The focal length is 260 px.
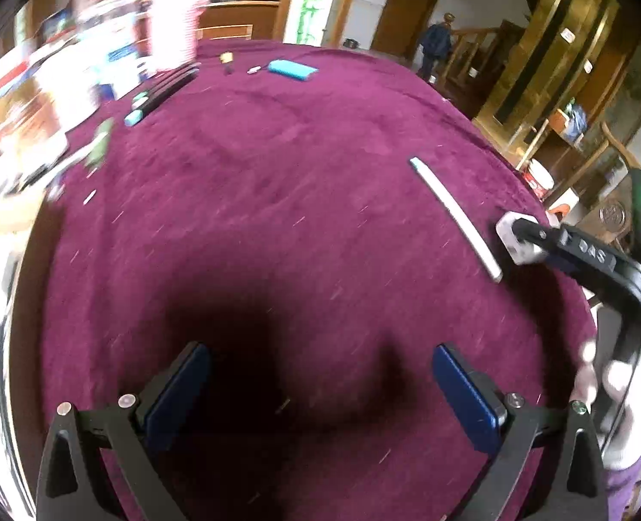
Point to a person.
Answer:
(437,41)

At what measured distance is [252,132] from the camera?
0.225 metres

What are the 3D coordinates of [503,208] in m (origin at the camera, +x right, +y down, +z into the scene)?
(0.218, -0.063, 0.257)

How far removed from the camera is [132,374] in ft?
0.339

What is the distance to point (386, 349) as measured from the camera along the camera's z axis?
143 mm

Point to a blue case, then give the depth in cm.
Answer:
[291,70], 31.8 cm

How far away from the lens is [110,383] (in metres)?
0.096

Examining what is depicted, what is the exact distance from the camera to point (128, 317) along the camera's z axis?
0.388 ft

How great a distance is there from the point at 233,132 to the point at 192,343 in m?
0.199

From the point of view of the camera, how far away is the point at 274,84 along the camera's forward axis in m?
0.299

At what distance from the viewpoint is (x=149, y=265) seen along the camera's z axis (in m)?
0.137

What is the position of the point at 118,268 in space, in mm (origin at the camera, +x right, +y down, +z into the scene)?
(-128, 4, 131)

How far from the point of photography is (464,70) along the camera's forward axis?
2.189 m

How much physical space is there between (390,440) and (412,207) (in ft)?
0.582

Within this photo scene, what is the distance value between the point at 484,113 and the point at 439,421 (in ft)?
7.793

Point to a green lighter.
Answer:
[100,142]

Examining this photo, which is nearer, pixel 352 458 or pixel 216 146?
pixel 352 458

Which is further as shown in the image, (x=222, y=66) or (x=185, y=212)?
(x=222, y=66)

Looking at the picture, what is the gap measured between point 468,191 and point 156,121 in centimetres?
35.0

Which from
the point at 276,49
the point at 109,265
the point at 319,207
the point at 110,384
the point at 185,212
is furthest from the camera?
the point at 276,49

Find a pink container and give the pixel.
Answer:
(173, 33)
